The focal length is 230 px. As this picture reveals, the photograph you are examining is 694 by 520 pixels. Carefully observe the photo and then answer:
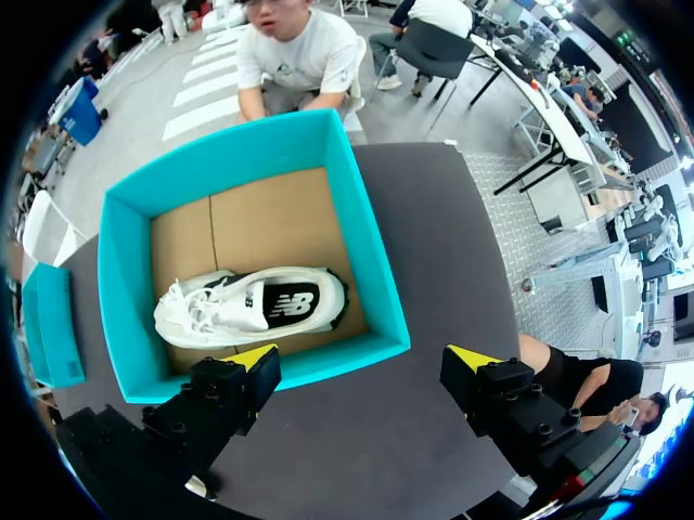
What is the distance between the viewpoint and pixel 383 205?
386 mm

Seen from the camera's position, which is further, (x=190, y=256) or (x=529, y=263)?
(x=529, y=263)

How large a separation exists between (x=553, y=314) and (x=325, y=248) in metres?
2.078

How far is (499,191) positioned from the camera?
1410mm

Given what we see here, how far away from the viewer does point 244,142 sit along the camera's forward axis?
23.9 centimetres

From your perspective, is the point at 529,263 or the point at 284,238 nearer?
the point at 284,238

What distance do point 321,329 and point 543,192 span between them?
2.093 metres

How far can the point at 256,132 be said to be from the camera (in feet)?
0.760

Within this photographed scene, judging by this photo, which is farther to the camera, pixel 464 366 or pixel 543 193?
pixel 543 193

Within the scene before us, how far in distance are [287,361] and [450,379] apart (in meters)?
0.231

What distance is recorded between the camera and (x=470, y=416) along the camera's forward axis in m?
0.072

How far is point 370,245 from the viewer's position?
0.770ft

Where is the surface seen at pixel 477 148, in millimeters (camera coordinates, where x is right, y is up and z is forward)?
(962, 982, 1548)

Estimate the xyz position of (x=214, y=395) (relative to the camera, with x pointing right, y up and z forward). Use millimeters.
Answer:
(-49, -43, 55)

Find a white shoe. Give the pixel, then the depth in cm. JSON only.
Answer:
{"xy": [251, 307], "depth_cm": 21.9}

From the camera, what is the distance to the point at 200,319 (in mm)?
211

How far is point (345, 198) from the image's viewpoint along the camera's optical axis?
0.934 ft

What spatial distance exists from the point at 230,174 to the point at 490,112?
8.611ft
